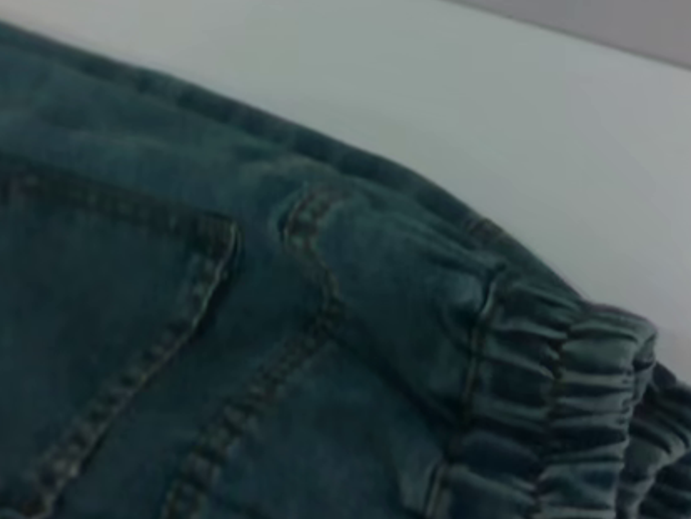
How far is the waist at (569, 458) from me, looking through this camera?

around 25.9 cm

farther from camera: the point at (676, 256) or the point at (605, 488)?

the point at (676, 256)

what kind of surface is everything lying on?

it's lying on a plain, pale white or grey surface.

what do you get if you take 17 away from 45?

45 minus 17 is 28.

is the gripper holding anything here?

no gripper fingers are visible, so nothing can be seen being held.

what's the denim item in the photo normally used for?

wearing as clothing

